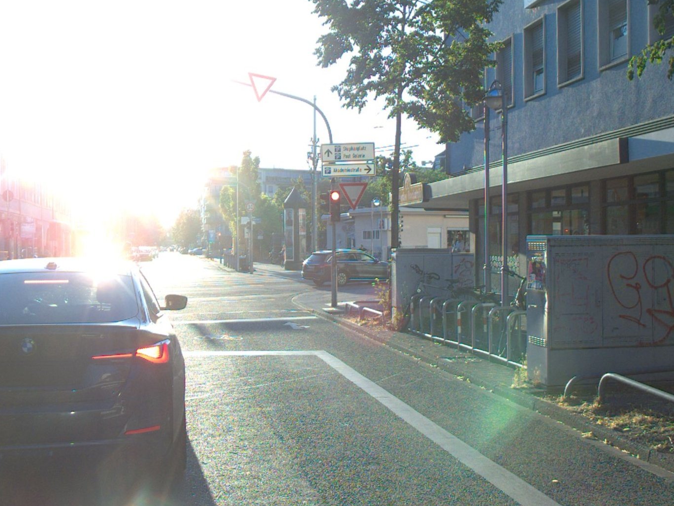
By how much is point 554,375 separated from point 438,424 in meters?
2.20

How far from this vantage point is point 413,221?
5762 centimetres

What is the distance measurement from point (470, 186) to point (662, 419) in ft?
43.6

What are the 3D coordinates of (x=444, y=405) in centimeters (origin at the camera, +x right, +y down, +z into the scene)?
(111, 149, 824)

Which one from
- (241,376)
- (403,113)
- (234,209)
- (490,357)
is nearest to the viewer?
(241,376)

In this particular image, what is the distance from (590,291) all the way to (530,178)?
7930 millimetres

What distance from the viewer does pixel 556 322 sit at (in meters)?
8.92

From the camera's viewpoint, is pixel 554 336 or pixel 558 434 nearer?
pixel 558 434

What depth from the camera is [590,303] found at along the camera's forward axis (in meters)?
9.01

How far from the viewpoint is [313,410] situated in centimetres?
781

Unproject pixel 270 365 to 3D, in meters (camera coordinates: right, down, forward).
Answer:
(-0.91, 1.47, 10.88)

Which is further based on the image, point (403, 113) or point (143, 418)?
point (403, 113)

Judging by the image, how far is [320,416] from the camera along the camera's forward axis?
7.57 m

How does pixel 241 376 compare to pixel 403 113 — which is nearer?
pixel 241 376

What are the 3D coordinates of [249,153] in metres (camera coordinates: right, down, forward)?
(-6.52, -7.02, 58.93)

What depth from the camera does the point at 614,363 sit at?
9060 millimetres

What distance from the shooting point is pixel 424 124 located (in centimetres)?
1615

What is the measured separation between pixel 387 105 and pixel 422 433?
1007cm

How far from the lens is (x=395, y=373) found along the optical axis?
10569 mm

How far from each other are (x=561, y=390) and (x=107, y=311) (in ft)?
18.6

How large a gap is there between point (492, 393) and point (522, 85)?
1344 centimetres

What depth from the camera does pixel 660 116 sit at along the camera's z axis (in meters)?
15.1

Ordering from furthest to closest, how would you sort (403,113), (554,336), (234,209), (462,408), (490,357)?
(234,209) > (403,113) > (490,357) > (554,336) > (462,408)
